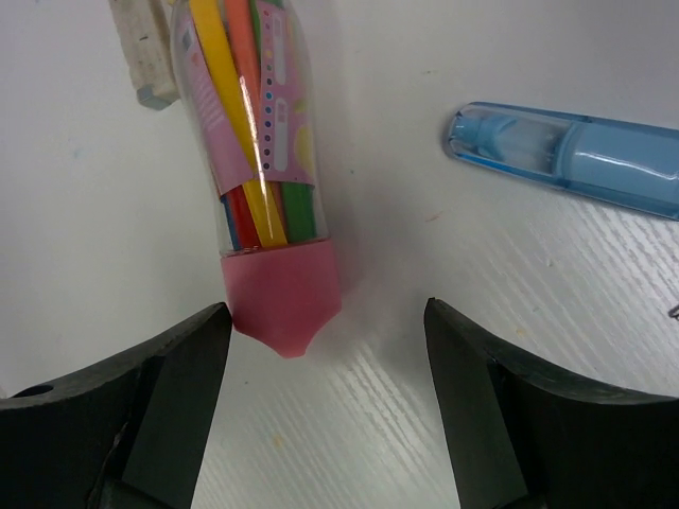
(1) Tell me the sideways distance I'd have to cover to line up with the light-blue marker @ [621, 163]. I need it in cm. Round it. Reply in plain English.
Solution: The side offset from the fingertips to the light-blue marker @ [621, 163] works out to 9 cm right.
